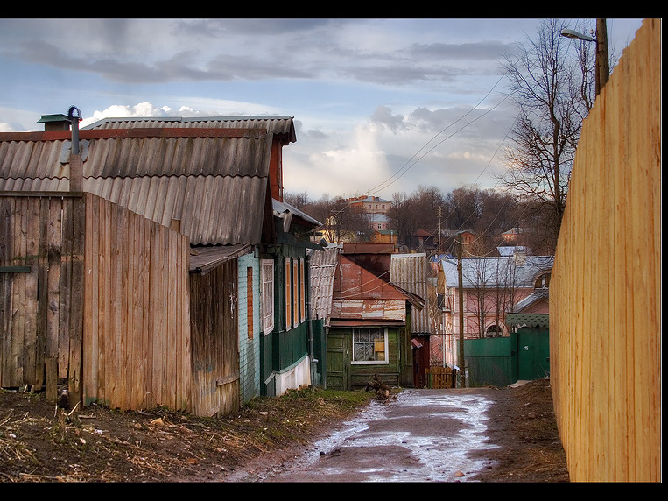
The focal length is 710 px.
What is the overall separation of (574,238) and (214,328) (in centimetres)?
591

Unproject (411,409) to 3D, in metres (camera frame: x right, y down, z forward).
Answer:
(1.69, 3.45, 15.41)

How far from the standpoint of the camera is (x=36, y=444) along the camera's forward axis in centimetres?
624

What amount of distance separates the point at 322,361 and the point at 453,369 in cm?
792

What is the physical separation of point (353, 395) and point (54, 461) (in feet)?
42.6

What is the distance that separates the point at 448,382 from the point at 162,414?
821 inches

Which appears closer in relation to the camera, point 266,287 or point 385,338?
point 266,287

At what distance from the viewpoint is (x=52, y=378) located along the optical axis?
7.67 m

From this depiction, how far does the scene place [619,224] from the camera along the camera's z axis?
11.0ft

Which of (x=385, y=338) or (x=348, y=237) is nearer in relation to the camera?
(x=385, y=338)

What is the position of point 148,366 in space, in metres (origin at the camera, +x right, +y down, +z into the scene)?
(-2.21, 1.38, 8.42)

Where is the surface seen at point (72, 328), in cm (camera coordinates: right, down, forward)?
(-290, 86, 783)

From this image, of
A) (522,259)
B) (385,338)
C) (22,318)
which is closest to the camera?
(22,318)

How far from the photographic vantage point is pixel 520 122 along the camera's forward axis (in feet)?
85.1

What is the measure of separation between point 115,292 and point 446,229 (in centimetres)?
4304

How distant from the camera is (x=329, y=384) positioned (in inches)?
981

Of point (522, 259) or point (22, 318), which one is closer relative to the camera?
point (22, 318)

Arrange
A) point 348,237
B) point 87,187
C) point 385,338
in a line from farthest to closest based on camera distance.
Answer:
point 348,237 > point 385,338 > point 87,187

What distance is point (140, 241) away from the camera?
8461 mm

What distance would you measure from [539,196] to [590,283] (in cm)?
2192

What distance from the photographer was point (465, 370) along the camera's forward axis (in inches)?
1202

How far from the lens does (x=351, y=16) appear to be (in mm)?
5067

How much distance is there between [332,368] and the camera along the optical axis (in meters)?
25.3
